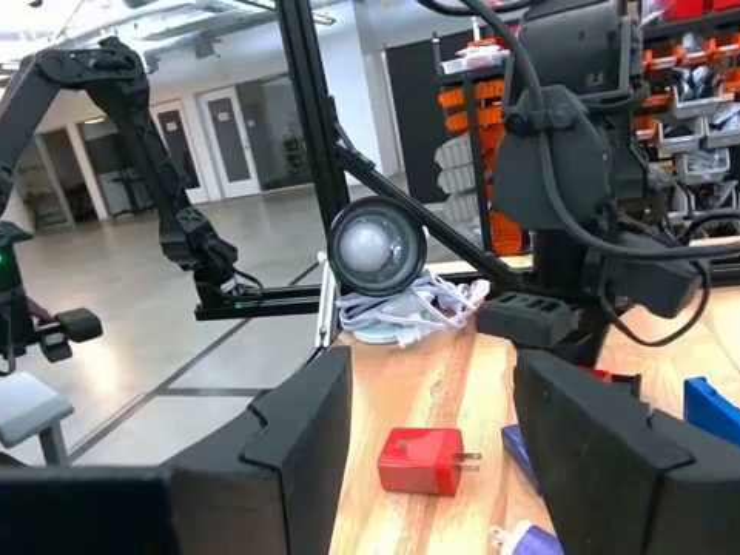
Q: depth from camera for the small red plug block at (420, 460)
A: 35.8 cm.
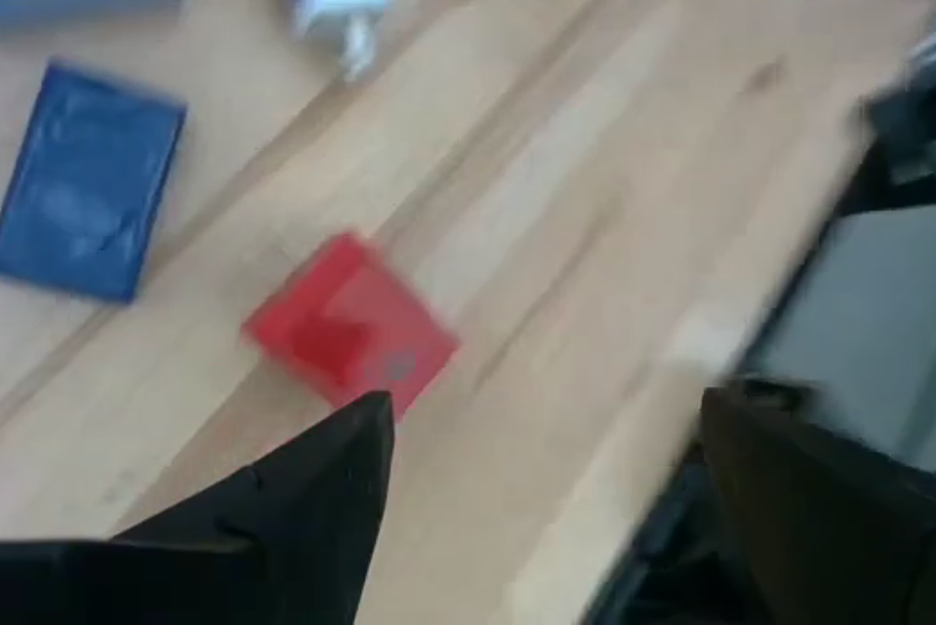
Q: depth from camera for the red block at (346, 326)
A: 18.5 cm.
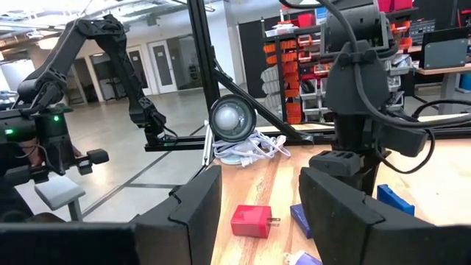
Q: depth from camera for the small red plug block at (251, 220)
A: 36.0 cm.
